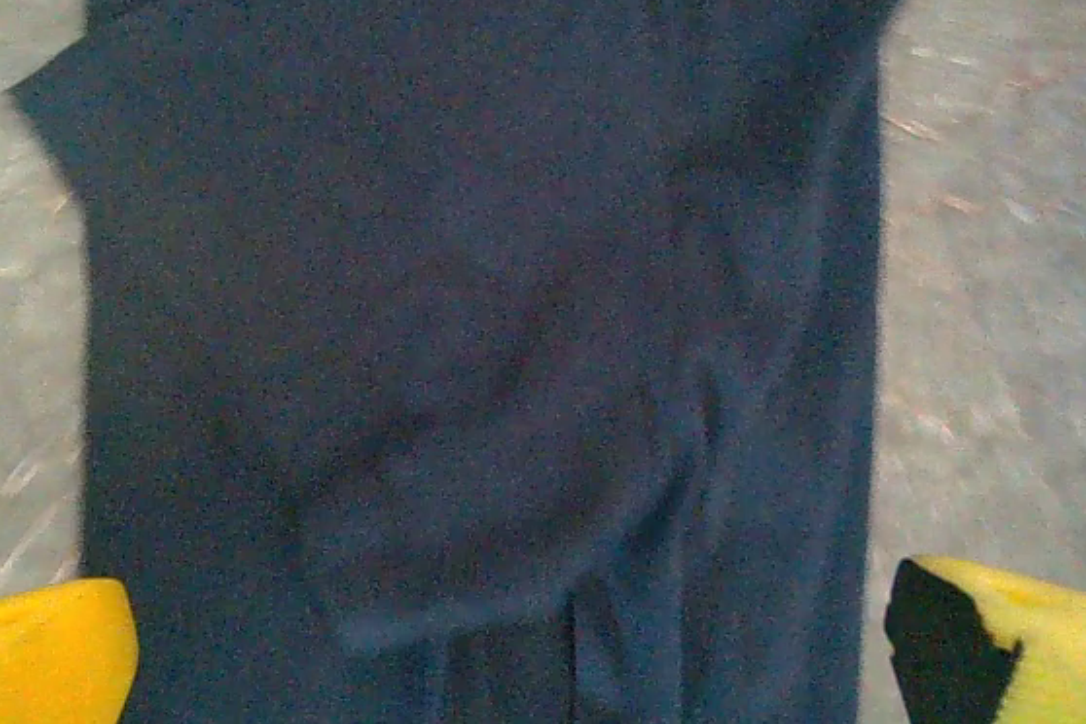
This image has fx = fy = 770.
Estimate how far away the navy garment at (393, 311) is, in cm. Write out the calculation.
Actual size ≈ 25.3 cm
Endpoints: (90, 311), (874, 311)
Size in the image = 874 - 90 = 784 px
Depth = focal length · actual size / size in the image = 770 · 25.3 / 784 = 24.8 cm
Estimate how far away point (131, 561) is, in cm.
20.2
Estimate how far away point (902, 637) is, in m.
0.091
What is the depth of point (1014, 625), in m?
0.072
